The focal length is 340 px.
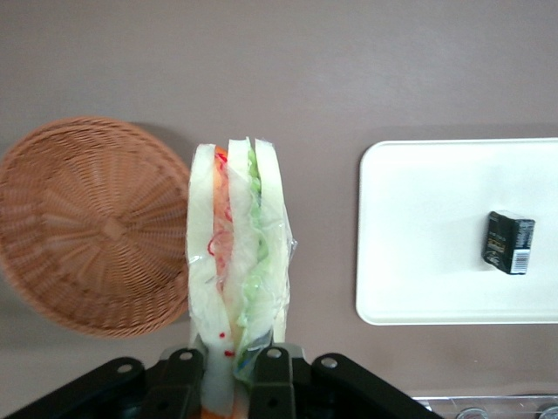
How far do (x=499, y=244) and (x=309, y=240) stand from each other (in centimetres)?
25.0

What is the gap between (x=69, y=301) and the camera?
0.472 metres

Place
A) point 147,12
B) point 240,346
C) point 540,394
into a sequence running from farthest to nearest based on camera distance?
point 540,394 → point 147,12 → point 240,346

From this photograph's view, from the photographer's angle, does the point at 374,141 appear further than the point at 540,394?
No

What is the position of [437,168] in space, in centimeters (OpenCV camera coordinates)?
(20.7, -6.1, 44.8)

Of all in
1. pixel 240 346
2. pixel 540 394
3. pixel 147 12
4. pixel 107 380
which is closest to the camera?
pixel 107 380

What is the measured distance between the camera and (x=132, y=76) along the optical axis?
17.03 inches

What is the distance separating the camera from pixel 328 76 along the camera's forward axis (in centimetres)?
42.8

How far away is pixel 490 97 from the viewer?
42.8 cm

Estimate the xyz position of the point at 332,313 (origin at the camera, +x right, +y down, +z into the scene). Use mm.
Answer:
(77, 149, 504)

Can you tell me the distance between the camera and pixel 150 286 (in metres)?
0.483

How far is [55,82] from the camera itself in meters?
0.436

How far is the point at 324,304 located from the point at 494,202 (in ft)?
0.902

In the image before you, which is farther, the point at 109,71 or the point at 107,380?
the point at 109,71

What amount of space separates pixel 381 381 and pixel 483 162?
435mm

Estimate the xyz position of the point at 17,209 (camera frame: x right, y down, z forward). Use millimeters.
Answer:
(-349, -6, 443)

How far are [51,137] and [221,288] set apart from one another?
1.301 ft

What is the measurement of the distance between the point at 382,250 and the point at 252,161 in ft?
1.205

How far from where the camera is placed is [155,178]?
0.449 metres

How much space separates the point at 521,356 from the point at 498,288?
0.124 meters

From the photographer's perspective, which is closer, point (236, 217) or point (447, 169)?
point (236, 217)

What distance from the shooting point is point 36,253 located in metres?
0.467

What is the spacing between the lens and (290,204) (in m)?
0.468
